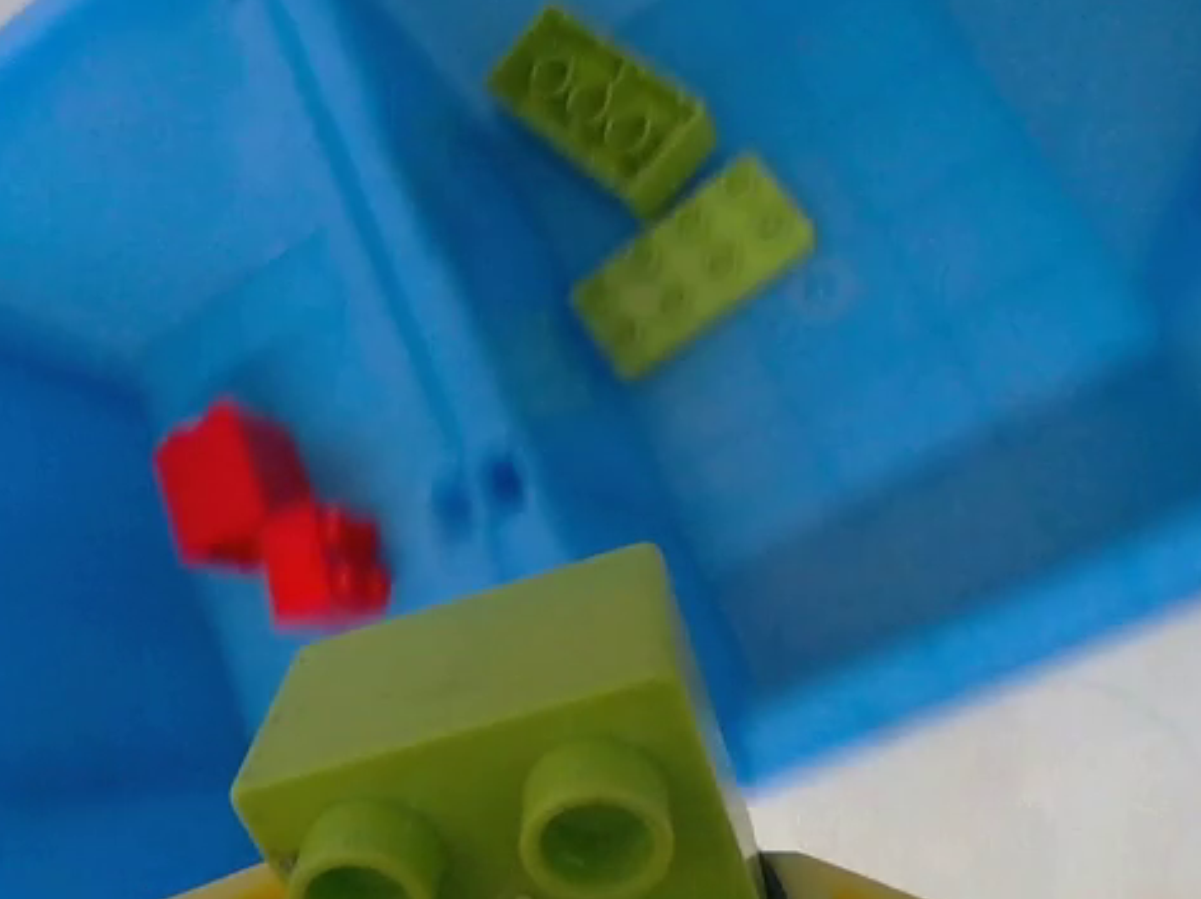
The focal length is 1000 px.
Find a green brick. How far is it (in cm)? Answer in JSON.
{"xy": [623, 123], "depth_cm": 27.7}
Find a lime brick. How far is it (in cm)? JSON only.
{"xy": [737, 232], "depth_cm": 27.1}
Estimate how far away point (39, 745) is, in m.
0.24
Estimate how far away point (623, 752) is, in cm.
6.9
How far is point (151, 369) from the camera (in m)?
0.35
